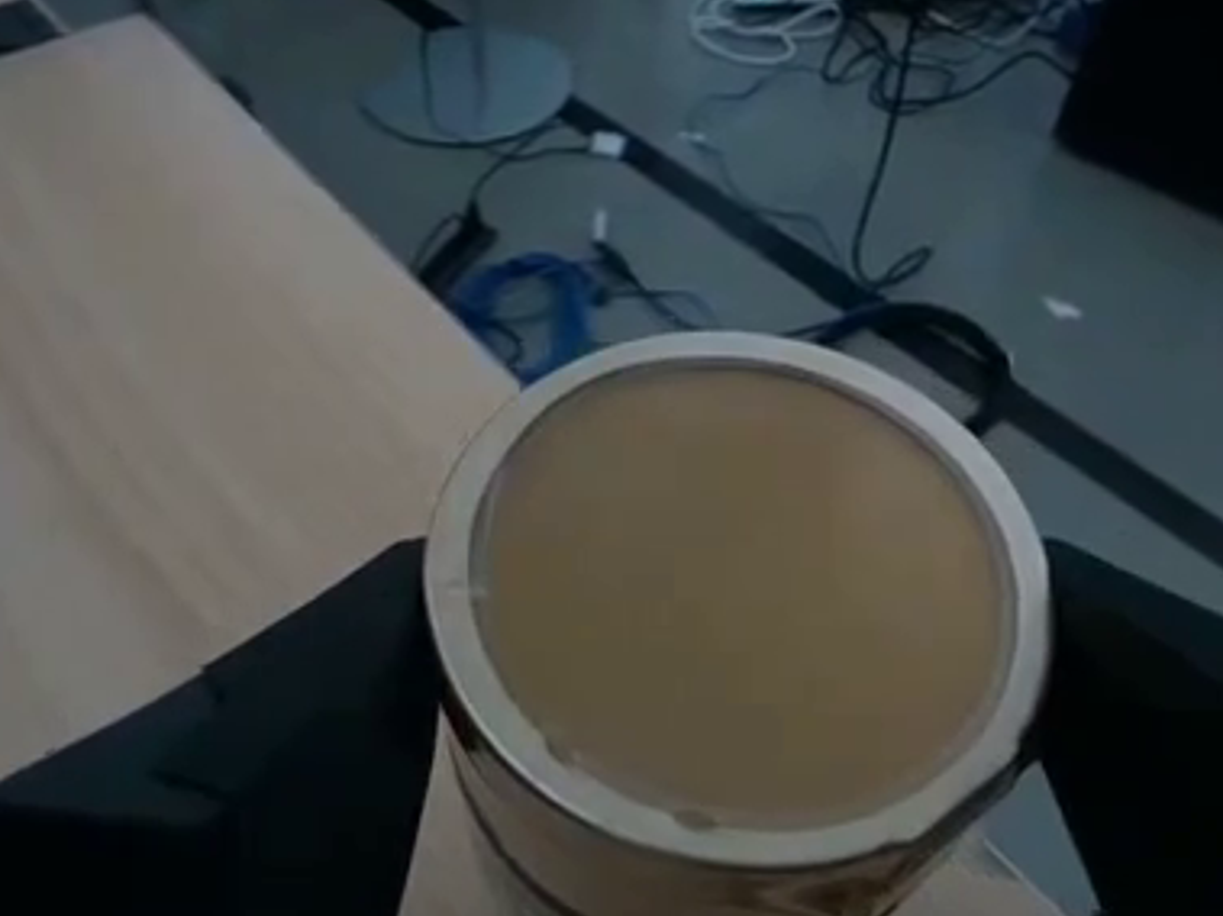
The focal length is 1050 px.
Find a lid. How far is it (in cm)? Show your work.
Pixel: (740, 562)
Edges: (430, 599), (1043, 599)
Span in the image = 1043 - 430 = 613 px
Actual span ≈ 5.4 cm
Distance = focal length · actual span / span in the image = 1050 · 5.4 / 613 = 9.2 cm
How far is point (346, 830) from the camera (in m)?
0.08
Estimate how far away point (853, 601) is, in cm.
9.7
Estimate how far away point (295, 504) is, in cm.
23.7
